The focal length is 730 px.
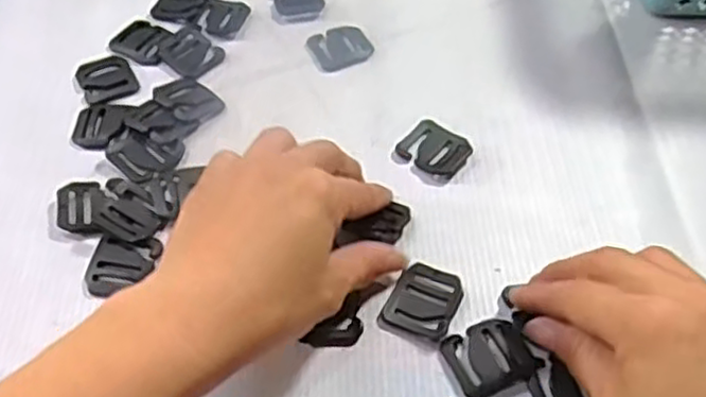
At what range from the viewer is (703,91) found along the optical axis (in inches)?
17.05

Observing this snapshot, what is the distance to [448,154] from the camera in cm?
39.3

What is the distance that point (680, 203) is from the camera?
381 millimetres

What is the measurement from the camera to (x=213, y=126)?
40.0cm

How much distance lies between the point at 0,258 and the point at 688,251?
0.332 m

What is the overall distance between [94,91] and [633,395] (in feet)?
1.031

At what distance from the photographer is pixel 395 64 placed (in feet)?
1.433

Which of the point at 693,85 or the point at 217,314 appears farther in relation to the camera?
the point at 693,85

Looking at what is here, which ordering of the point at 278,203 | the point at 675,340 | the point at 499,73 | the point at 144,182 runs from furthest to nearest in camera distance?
1. the point at 499,73
2. the point at 144,182
3. the point at 278,203
4. the point at 675,340

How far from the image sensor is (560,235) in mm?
366

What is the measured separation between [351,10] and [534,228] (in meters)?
0.189

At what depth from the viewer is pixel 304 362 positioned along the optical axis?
1.046 feet

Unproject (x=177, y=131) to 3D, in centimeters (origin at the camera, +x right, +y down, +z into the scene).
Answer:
(-9.5, -3.6, 39.2)

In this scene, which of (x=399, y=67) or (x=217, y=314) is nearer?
(x=217, y=314)

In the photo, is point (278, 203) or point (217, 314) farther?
point (278, 203)

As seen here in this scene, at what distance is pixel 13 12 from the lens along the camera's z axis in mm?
459

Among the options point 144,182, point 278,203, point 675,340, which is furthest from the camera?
point 144,182

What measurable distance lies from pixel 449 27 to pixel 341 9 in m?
0.069

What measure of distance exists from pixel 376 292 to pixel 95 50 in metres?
0.232

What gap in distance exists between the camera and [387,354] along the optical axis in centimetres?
32.2

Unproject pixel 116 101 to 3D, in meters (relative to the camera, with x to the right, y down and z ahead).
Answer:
(-0.133, -0.054, 0.407)

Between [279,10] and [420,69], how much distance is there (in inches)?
3.94

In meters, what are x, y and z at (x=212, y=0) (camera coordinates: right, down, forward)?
(-0.089, -0.125, 0.463)
